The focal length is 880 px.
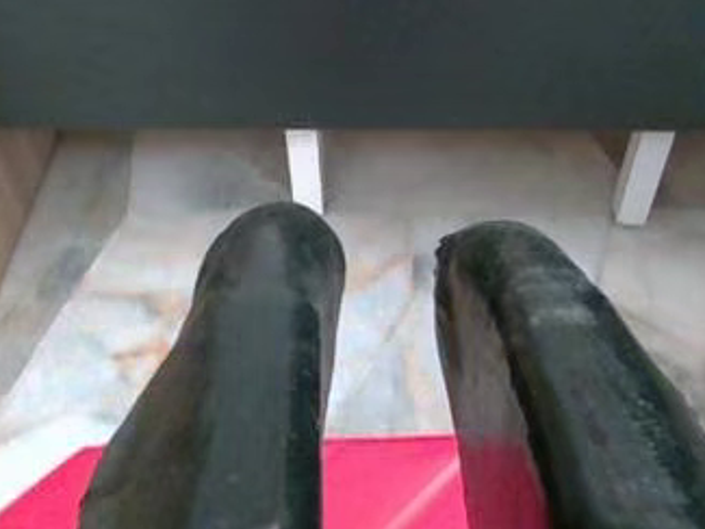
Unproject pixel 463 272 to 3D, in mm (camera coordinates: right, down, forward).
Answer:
(11, 1, 87)

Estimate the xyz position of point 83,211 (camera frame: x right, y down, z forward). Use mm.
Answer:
(-341, -67, 1077)

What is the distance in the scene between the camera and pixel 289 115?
842mm

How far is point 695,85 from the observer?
806 millimetres

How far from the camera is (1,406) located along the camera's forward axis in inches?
34.97

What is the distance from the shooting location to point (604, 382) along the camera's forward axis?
2.60 inches

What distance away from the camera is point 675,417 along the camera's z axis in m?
0.066

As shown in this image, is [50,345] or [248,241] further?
[50,345]

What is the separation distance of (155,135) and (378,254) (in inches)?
14.84

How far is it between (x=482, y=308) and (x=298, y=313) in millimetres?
18

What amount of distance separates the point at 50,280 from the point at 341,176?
1.233 feet

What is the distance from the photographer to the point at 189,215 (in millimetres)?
1067

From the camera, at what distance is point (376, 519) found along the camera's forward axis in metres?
0.355

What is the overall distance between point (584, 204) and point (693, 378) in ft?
0.855

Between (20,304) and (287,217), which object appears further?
(20,304)

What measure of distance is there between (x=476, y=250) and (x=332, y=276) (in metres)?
0.015

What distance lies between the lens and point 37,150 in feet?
3.571

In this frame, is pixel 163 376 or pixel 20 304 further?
pixel 20 304

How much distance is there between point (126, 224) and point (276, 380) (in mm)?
1033

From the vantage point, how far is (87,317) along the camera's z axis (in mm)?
963

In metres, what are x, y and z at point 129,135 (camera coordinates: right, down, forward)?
(-0.308, -0.176, 1.174)
